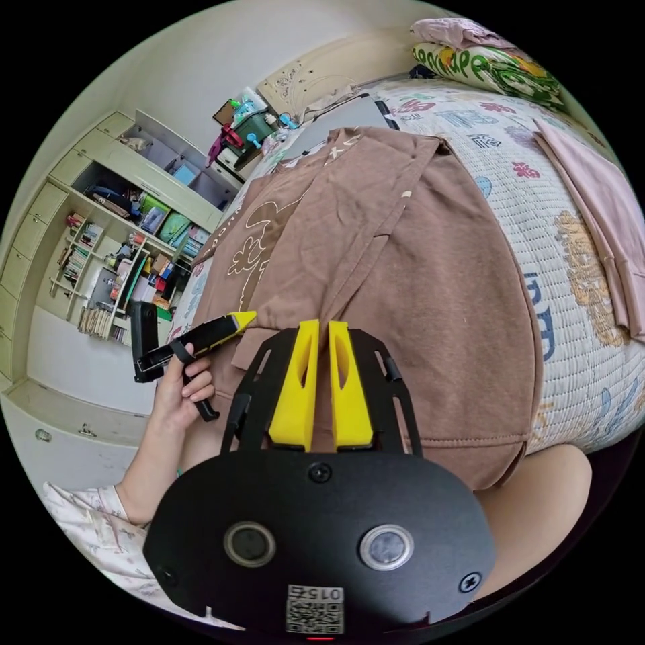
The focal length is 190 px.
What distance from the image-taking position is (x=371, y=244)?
188 mm

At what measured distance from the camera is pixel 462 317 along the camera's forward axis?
137 millimetres

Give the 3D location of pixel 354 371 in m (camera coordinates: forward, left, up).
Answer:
(0.084, -0.014, -0.020)

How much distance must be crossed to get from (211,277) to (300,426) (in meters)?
0.565

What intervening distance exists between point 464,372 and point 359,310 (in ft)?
0.360

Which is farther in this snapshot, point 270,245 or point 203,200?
point 203,200

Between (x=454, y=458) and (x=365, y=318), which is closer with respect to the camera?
(x=454, y=458)

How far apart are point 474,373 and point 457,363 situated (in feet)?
0.055

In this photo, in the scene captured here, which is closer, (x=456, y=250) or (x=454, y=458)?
(x=454, y=458)

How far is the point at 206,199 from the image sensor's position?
2249 mm

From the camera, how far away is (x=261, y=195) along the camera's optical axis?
1.587 ft

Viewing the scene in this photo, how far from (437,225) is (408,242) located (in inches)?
1.72

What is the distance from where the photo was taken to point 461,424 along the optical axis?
0.108 metres

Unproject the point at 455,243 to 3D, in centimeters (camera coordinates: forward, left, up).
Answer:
(15.7, -13.8, 8.8)

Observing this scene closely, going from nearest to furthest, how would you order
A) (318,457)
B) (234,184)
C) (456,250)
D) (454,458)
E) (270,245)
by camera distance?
(318,457), (454,458), (456,250), (270,245), (234,184)

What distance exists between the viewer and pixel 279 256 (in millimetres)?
292

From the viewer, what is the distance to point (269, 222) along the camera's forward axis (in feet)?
1.222

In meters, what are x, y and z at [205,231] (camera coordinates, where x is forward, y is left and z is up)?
(2.170, 1.653, 1.362)

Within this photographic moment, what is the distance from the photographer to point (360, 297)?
7.31 inches

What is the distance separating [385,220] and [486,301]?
0.445 feet

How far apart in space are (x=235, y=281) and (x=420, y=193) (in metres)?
0.374

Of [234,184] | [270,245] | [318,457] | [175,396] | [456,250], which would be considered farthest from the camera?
[234,184]

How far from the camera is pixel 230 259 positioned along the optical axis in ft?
1.446
